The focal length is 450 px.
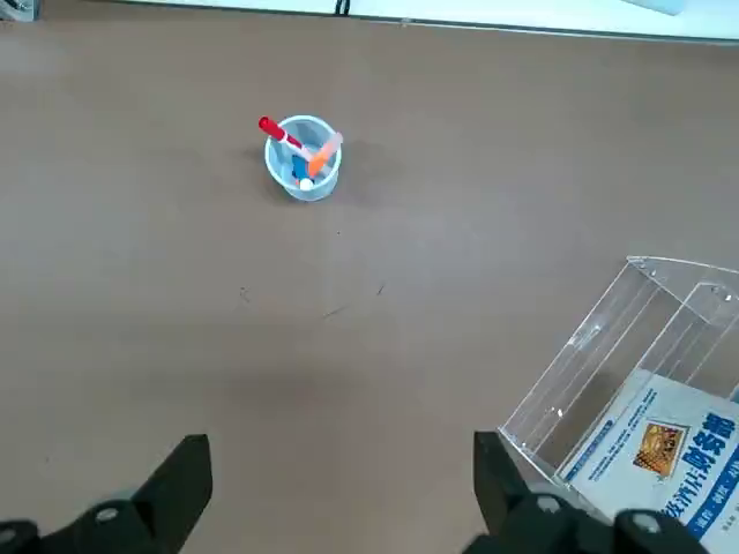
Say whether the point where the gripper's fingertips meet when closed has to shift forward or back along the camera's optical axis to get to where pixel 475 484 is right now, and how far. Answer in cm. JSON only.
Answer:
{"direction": "back", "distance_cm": 1.8}

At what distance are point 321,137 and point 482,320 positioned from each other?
0.33 metres

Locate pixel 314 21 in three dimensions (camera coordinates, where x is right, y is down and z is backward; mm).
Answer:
(-79, -363, -625)

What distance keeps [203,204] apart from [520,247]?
1.477ft

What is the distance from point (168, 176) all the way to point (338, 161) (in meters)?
0.26

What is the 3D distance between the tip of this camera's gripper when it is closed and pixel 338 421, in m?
0.50

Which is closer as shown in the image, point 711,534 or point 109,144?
point 711,534

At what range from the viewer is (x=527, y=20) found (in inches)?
24.93

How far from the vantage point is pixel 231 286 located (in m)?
0.62

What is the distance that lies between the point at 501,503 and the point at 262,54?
0.66 m

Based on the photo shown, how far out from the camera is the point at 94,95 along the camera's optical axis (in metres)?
0.62

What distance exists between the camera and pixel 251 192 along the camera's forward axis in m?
0.62

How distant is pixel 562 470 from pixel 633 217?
36.7 cm

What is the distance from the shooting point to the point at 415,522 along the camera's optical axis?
0.64 meters

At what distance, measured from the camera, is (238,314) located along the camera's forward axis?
624 mm

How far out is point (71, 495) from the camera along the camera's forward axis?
617mm

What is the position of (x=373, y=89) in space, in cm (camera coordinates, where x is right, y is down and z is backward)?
(0.4, -26.8, -62.9)

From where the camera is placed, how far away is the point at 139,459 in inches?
24.43

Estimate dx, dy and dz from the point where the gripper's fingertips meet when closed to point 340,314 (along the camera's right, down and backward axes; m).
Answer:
(-0.035, -0.005, -0.474)

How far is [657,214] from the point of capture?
643 millimetres

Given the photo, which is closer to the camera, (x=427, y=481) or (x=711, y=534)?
(x=711, y=534)

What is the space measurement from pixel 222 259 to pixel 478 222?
0.36 metres

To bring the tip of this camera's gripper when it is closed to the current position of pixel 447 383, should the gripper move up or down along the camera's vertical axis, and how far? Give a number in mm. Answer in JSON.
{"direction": "down", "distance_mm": 94}

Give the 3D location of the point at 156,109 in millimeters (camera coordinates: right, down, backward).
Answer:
(-299, -237, -619)
